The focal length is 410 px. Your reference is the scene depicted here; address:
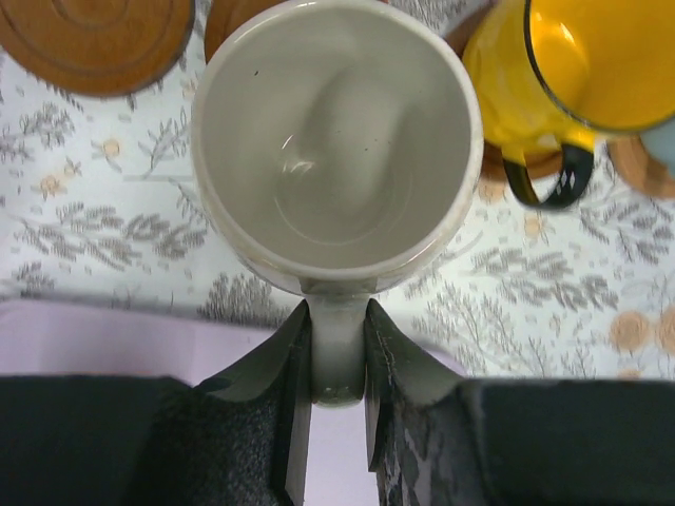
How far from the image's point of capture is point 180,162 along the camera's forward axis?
0.24 meters

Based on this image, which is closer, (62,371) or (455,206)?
(455,206)

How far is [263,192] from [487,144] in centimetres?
16.3

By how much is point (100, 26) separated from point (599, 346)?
14.49 inches

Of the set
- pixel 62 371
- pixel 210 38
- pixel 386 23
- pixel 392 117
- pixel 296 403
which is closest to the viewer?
pixel 296 403

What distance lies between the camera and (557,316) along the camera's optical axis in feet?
0.91

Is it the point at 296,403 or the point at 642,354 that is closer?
the point at 296,403

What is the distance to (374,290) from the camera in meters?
0.12

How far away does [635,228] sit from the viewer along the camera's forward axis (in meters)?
0.28

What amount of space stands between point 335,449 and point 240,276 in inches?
5.13

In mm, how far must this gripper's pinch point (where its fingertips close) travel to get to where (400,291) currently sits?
122

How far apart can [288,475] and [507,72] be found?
0.585 feet

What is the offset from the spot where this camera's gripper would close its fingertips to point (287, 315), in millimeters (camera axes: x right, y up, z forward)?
(-33, -18, 111)

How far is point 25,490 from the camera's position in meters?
0.03

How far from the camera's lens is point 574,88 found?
0.25 meters

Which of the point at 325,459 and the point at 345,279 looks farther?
the point at 325,459

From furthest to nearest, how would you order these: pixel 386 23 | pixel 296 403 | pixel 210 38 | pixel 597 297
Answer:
pixel 597 297
pixel 210 38
pixel 386 23
pixel 296 403

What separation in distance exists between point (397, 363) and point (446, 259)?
18.8 cm

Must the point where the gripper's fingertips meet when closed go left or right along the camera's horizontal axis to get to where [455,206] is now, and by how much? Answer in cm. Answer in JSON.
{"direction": "right", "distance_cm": 3.1}

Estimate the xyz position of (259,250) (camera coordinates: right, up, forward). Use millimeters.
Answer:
(-21, 2, 109)

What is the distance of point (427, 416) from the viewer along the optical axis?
0.05 metres

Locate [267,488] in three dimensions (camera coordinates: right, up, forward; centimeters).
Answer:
(-1.3, -4.1, 7.3)

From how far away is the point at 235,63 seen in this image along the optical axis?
0.366 ft

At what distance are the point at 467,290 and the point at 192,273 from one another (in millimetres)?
175

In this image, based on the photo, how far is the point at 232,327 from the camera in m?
0.25

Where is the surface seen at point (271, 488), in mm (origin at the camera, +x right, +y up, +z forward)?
(-13, -42, 74)

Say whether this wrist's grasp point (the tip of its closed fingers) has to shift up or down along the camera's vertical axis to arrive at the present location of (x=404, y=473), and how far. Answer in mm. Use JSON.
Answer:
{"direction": "down", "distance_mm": 17}
